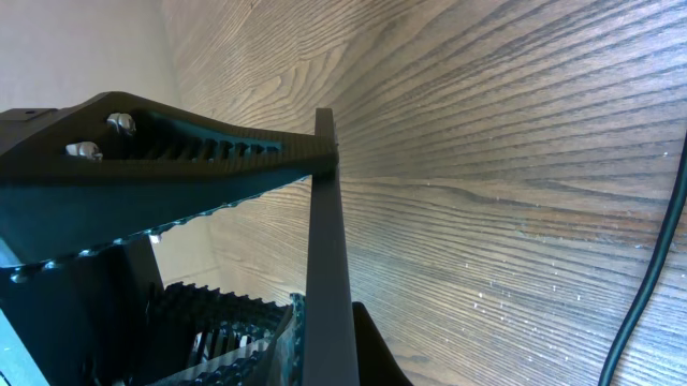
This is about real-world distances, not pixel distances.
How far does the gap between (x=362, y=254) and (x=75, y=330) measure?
273 millimetres

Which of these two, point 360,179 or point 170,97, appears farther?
point 170,97

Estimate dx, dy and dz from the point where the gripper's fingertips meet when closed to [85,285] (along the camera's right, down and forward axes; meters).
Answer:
(-0.078, -0.006, 0.011)

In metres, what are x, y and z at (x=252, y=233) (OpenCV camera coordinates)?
(-0.150, 0.072, 0.595)

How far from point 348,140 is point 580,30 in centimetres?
19.8

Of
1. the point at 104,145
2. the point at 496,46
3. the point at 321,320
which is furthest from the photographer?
the point at 496,46

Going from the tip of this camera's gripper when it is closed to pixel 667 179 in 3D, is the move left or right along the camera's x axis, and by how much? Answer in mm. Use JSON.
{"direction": "right", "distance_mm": 146}

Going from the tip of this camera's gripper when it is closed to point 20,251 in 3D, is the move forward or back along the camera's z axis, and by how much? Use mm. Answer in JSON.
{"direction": "back", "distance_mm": 22}

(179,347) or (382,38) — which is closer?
(179,347)

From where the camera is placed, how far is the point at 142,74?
751 millimetres

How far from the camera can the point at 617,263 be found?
17.7cm

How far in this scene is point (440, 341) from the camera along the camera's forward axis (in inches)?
11.52

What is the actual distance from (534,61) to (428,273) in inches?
6.81

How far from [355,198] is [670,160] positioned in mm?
230

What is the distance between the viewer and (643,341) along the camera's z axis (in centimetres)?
17.6

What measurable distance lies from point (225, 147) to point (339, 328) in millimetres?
63

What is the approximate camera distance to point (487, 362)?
10.13 inches

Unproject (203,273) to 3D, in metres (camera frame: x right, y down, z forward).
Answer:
(-0.331, 0.200, 0.839)

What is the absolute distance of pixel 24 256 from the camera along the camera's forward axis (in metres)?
0.074

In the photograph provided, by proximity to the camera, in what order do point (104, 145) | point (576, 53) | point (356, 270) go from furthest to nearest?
point (356, 270) > point (576, 53) > point (104, 145)

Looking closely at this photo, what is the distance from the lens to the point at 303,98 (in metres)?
0.373

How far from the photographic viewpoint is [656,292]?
16.7 centimetres

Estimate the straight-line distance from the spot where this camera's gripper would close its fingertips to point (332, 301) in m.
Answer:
0.031

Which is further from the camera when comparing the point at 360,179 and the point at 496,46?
the point at 360,179

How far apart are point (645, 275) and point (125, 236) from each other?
8.58 inches

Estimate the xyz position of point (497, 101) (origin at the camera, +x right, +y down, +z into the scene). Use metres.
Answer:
(0.094, -0.054, 0.208)

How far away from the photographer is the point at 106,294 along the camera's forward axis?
0.390 feet
